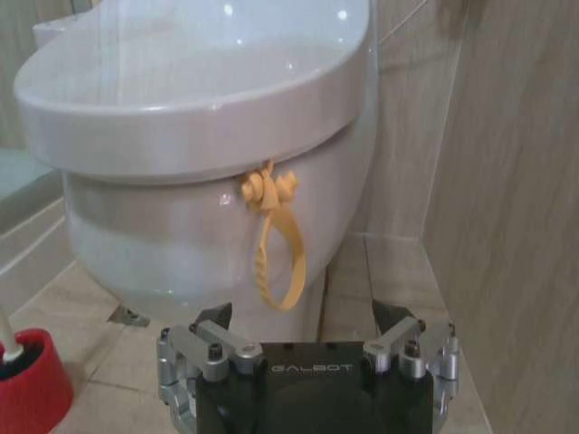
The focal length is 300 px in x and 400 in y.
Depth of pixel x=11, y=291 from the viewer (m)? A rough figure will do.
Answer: It's about 0.70 m away.
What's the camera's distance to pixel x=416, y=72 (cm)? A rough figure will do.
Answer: Maybe 76 cm.
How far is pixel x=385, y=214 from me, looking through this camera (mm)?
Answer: 903 mm or so.
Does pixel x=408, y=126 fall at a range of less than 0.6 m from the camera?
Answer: No.
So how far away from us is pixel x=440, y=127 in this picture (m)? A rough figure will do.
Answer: Estimated at 0.79 m.
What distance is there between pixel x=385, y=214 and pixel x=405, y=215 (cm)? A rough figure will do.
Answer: 6 cm
